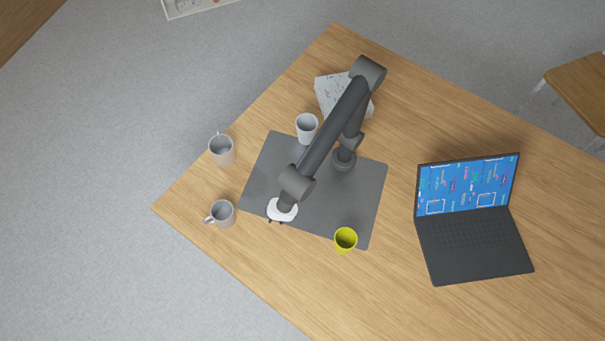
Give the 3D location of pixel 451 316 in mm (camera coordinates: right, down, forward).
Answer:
(462, 454, 1224)

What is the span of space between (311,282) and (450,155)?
718mm

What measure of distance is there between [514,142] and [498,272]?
1.759 feet

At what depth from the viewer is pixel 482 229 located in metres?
1.342

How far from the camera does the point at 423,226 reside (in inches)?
52.81

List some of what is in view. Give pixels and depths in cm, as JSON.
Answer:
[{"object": "cup", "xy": [345, 240], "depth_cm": 131.0}, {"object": "mug", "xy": [220, 214], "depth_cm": 134.5}, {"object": "laptop", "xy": [469, 220], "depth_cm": 135.6}]

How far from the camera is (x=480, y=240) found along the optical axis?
132.5 cm

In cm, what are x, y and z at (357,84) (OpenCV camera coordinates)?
(14.2, -22.4, 100.4)

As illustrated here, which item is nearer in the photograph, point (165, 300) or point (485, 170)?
point (485, 170)

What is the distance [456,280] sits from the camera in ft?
4.146

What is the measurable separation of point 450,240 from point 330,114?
2.143 ft

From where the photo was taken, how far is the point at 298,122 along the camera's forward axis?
143.1cm

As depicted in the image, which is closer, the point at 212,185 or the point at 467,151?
the point at 212,185

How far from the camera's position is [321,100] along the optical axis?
152.3cm

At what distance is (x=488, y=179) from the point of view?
1316 millimetres

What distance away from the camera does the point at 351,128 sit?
121.7 centimetres

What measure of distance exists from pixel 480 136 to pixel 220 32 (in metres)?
1.948

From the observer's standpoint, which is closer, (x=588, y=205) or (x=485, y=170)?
(x=485, y=170)
